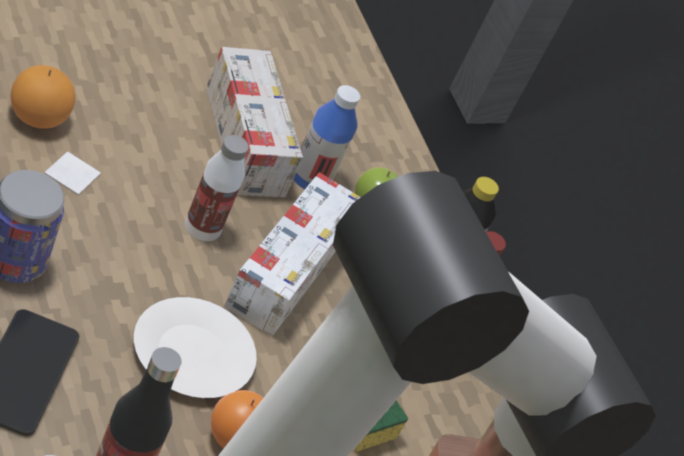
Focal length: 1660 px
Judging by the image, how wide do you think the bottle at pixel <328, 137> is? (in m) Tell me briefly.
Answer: 0.06 m, roughly.
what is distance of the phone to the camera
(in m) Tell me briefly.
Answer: 1.83 m from the camera.
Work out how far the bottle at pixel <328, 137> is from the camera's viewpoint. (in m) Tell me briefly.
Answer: I'd estimate 2.11 m.
